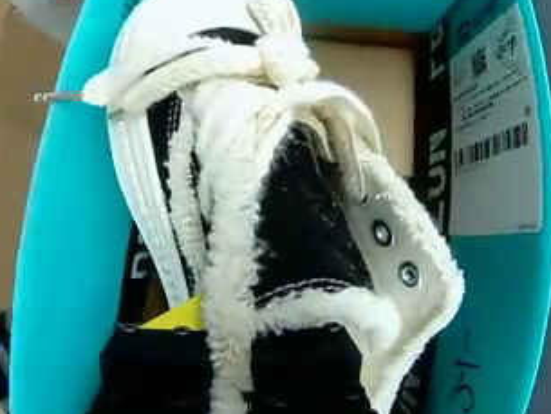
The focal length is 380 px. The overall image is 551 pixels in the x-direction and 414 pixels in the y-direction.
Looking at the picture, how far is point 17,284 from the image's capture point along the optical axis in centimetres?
13.1

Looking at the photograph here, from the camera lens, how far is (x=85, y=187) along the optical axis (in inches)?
6.83

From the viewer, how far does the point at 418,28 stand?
24.7 cm

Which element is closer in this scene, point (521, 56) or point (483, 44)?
point (521, 56)

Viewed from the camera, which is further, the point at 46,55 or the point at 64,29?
the point at 64,29

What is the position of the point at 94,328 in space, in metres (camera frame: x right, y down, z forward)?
(-0.098, 0.071, 0.189)

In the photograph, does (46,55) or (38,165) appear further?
(46,55)

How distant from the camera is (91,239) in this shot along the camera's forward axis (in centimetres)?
18.2

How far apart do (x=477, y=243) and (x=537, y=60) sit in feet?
0.314

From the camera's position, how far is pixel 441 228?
22.0cm

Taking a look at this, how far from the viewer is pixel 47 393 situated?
0.488 ft

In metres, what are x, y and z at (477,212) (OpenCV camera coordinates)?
(0.108, 0.006, 0.184)

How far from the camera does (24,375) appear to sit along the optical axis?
13.3cm

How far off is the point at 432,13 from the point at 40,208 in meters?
0.265

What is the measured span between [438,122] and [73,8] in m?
1.378

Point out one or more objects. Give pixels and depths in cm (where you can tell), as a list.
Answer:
- white fleece-lined black shoe (284, 219)
- teal cardboard shoebox (58, 272): 15.8 cm

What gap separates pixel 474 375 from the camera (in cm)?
16.5

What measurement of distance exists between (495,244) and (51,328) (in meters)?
0.216
